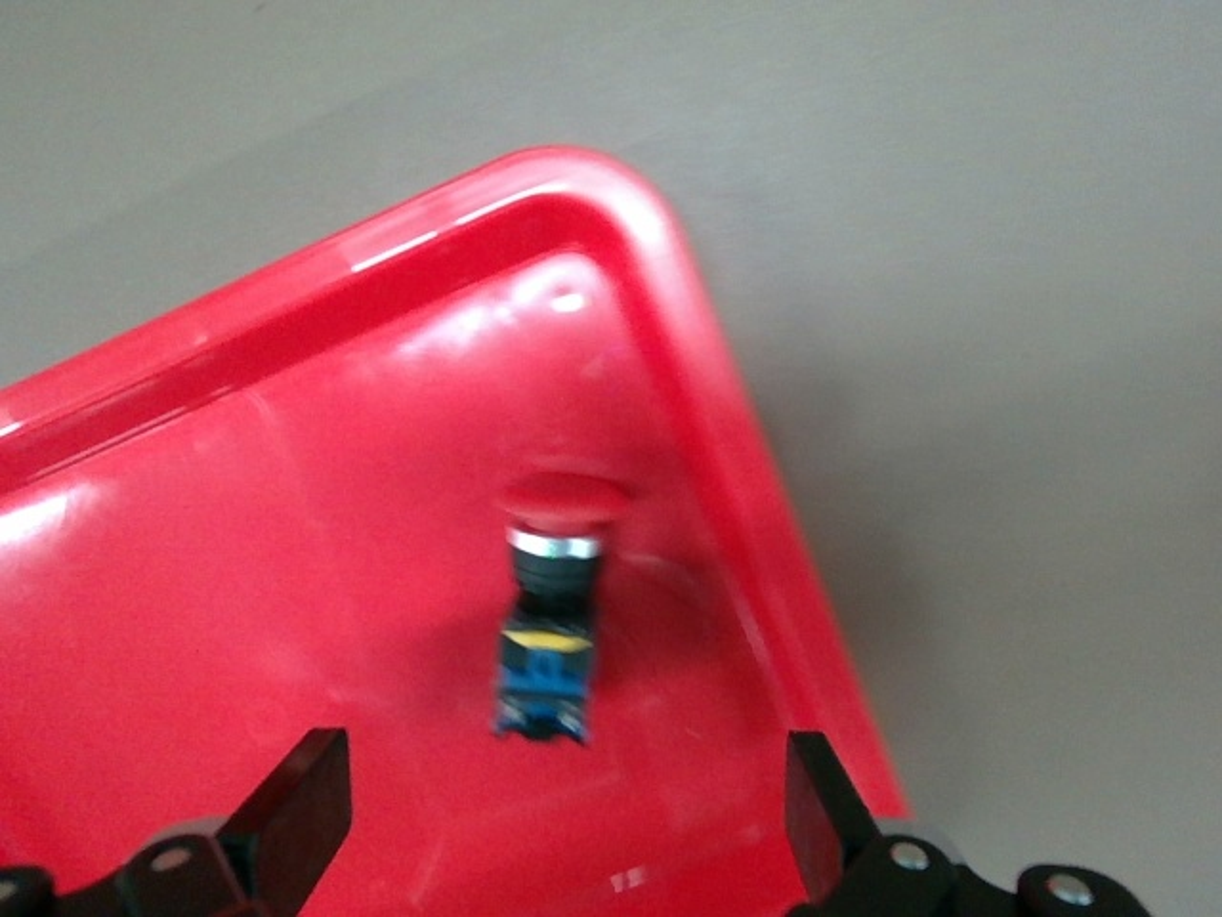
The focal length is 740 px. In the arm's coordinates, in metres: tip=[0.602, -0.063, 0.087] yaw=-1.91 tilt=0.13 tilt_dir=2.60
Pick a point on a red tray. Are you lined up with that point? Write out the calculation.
Red tray: pixel (252, 526)
Spot straight below the gripper: (587, 630)
Offset right in the picture ≈ -0.116 m
Offset up in the picture ≈ 0.025 m
Picture right, in the arm's axes = (cos(yaw), sin(yaw)) = (cos(-1.91), sin(-1.91)) = (-0.333, -0.943)
Picture up, in the arm's axes = (-sin(yaw), cos(yaw)) = (0.943, -0.333)
Move = offset right × picture right + offset up × picture up = -0.116 × (-0.333, -0.943) + 0.025 × (0.943, -0.333) = (0.062, 0.101) m
Target = tip + move = (0.602, -0.063) + (0.062, 0.101) = (0.664, 0.038) m
Length of the move = √(0.062² + 0.101²) = 0.119 m
Lined up (within 0.02 m)? 0.119 ≥ 0.02, so no
